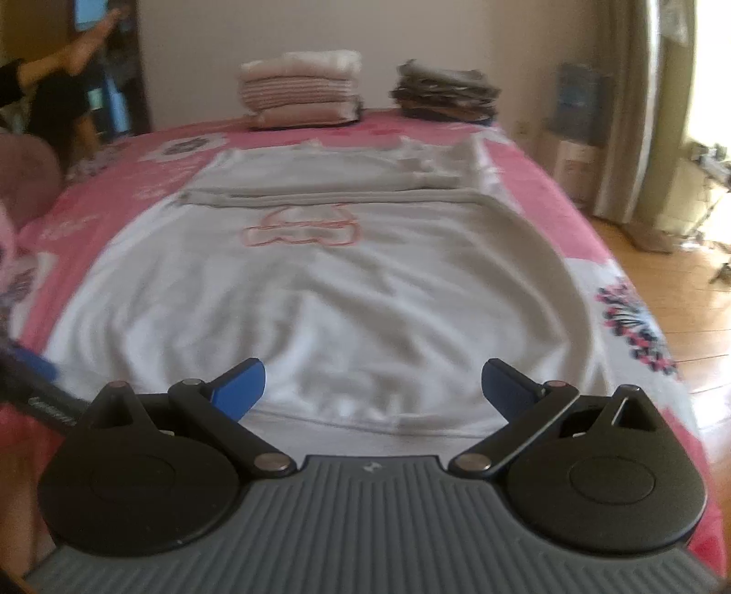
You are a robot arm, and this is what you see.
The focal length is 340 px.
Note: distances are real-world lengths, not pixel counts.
Input: What is the Euclidean distance between the spot at (341, 205) and the spot at (421, 426)? Reply in plain English.
Output: The real-world distance between the spot at (341, 205) and the spot at (421, 426) is approximately 0.304 m.
Input: Am I right that the spot at (421, 426) is closer to the camera than the spot at (341, 205), or not? Answer yes or no.
Output: Yes.
Input: Distance of the spot at (384, 313) from the lens? Reply in plain English.
Output: The depth at the spot at (384, 313) is 0.270 m.
